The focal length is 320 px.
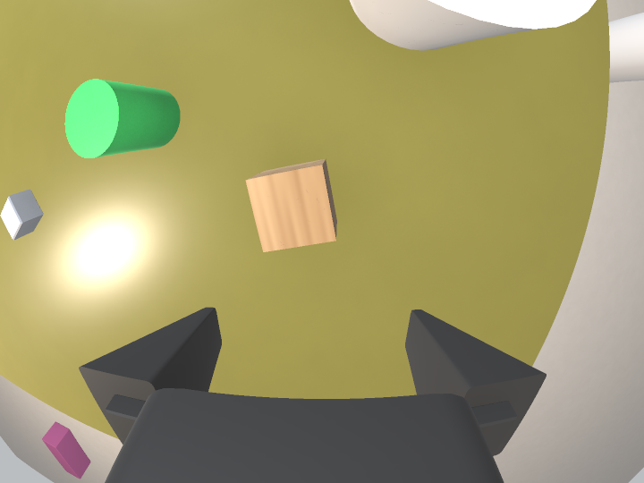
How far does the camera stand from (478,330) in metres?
0.17

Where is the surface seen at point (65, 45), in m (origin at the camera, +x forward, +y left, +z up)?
(0.120, 0.155, 0.119)

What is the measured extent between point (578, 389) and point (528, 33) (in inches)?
75.02

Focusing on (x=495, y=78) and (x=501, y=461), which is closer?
(x=495, y=78)

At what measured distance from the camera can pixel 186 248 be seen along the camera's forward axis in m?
0.16

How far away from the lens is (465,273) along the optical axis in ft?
0.50

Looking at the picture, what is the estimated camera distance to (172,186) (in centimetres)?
14.7

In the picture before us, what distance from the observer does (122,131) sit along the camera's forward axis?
9.5 cm

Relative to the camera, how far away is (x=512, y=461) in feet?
4.60

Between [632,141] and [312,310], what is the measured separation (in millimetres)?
1450

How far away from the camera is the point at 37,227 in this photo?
0.528ft

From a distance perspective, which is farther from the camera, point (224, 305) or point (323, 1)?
point (224, 305)

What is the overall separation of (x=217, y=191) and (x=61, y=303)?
6.58 inches

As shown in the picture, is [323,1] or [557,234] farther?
[557,234]

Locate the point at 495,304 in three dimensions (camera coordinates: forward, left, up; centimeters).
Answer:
(15.9, -9.8, -3.6)

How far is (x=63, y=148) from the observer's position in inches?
5.59

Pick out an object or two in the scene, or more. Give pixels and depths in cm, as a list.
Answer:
- cylinder (119, 118): 9.0 cm
- block (293, 206): 11.7 cm

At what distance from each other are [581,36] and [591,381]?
192.1 cm
